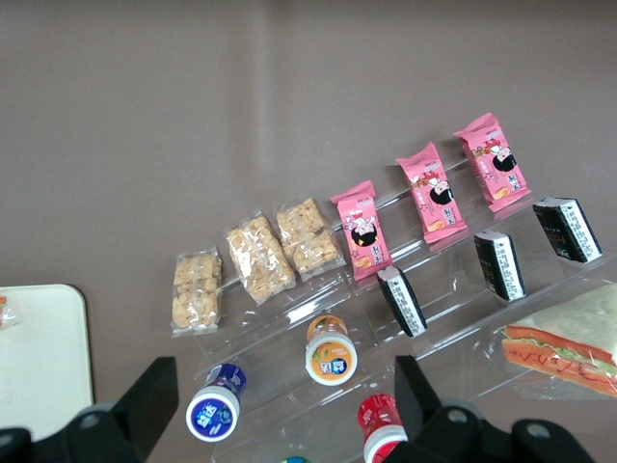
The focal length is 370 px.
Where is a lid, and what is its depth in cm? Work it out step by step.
Pixel: (213, 410)
Opposite edges: (198, 438), (228, 391)
Size in the image = sqrt((228 - 198)^2 + (438 - 391)^2) = 56 px
Actual size: about 5.9 cm
Depth = focal length * actual size / size in the image = 370 * 5.9 / 56 = 39.0 cm
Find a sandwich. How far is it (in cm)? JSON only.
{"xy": [566, 341], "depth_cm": 34.5}
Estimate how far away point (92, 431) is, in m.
0.091
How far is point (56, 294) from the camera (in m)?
0.560
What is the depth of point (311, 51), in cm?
54.3
